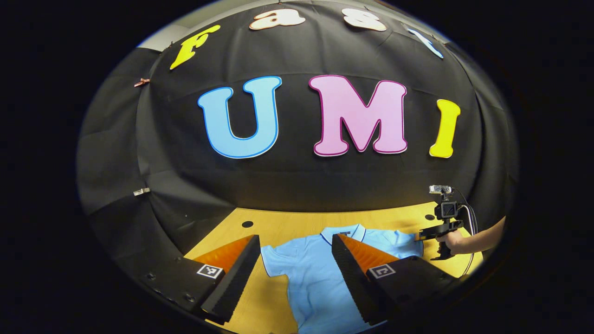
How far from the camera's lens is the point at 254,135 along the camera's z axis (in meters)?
0.481

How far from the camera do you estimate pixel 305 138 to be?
18.72 inches

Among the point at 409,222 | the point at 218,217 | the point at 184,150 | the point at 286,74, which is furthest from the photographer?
the point at 218,217

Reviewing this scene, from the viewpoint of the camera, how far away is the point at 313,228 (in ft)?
1.764

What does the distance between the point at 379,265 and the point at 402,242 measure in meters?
0.483

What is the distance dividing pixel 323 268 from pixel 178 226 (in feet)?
2.426

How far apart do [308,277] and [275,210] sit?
406 mm

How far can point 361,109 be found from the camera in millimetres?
416

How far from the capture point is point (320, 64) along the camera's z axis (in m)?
0.370

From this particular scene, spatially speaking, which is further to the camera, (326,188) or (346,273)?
(326,188)

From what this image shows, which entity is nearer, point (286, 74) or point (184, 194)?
point (286, 74)

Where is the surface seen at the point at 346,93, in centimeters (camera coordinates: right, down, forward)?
(16.2, -28.1, 40.2)

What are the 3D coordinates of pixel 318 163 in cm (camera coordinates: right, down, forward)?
(7.6, -2.5, 50.9)

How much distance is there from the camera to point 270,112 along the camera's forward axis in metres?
0.446

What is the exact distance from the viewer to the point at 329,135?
18.14 inches

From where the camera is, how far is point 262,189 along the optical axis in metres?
0.598

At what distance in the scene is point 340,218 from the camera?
0.581m

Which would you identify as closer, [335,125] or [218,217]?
[335,125]

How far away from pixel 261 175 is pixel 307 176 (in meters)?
0.173

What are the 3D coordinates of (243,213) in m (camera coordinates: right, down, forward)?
(-0.261, 0.245, 0.672)

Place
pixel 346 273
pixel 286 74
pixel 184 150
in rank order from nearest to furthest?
1. pixel 346 273
2. pixel 286 74
3. pixel 184 150

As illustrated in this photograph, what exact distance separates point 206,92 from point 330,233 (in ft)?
2.523

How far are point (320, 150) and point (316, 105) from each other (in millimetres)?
170
